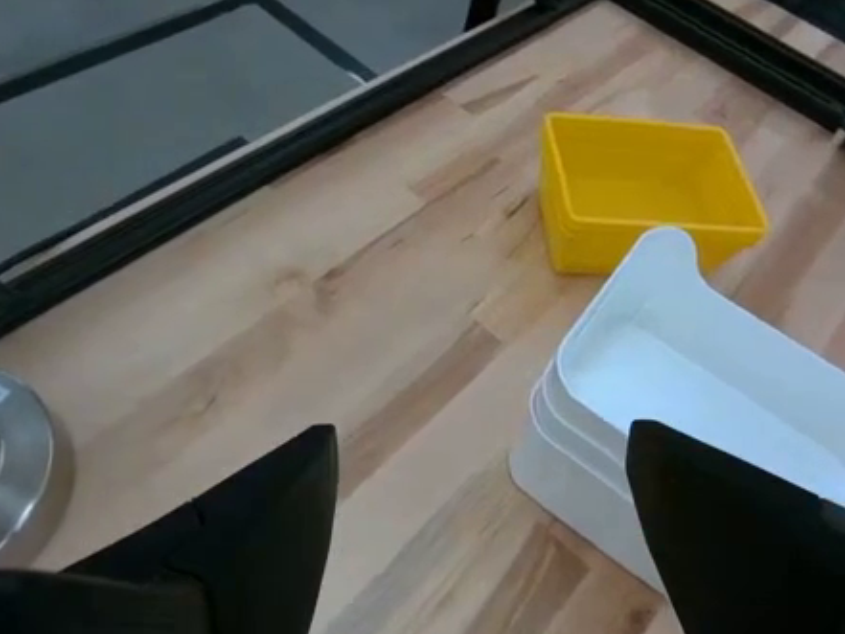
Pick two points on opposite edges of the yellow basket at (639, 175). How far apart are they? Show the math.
Physical size ≈ 16.5 cm
Edges: (541, 193), (753, 193)
Apparent size = 753 − 541 = 212 px
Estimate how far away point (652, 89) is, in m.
0.651
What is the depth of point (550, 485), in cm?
34.9
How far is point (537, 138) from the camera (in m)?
0.576
